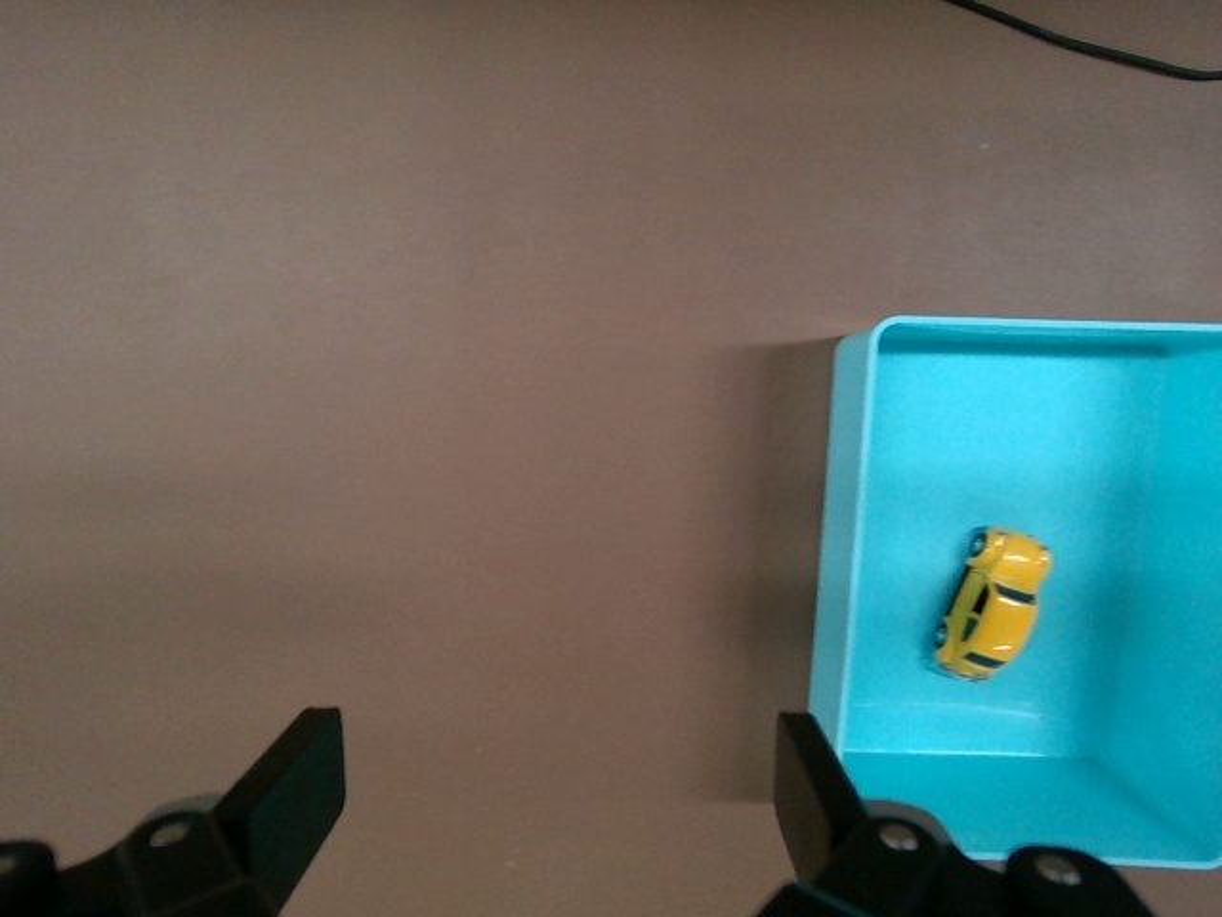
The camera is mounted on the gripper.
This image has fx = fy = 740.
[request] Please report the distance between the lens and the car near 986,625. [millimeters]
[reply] approx. 499 millimeters
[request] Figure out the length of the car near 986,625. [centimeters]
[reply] approx. 11.0 centimeters
